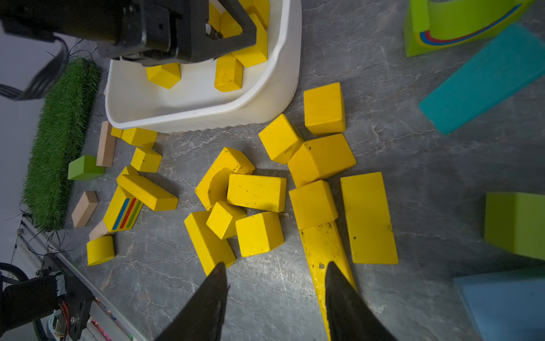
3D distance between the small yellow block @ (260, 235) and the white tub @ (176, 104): 219 mm.
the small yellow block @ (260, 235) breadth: 40 mm.
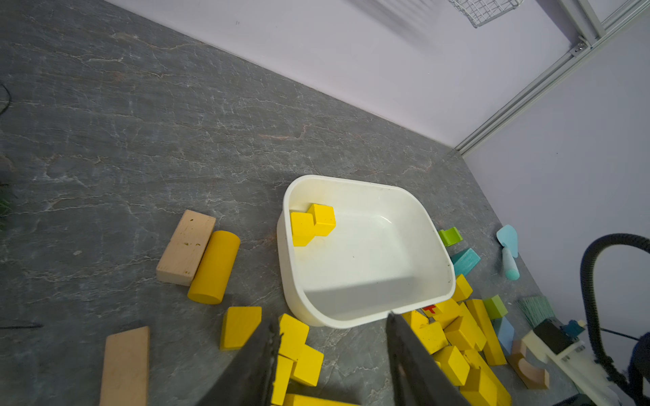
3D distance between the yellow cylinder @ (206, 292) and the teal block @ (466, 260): 423 mm.
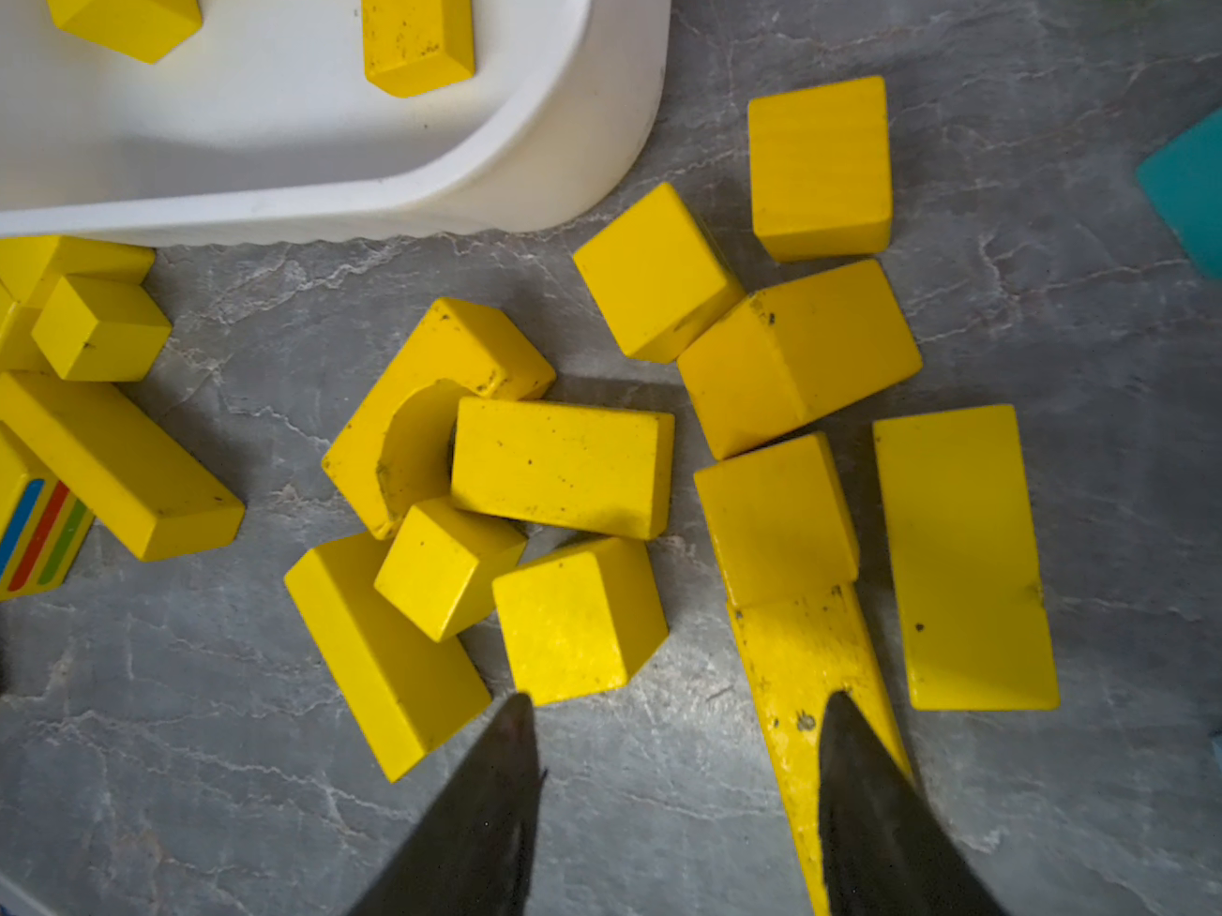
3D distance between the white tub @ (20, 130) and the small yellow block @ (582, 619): 244 mm.
